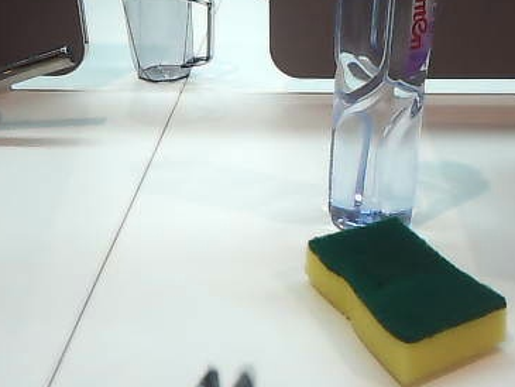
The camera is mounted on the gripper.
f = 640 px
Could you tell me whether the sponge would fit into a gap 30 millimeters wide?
Nope.
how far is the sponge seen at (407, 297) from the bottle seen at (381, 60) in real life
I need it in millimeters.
I get 147 millimeters.
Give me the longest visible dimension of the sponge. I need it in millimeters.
About 102 millimeters, I think.
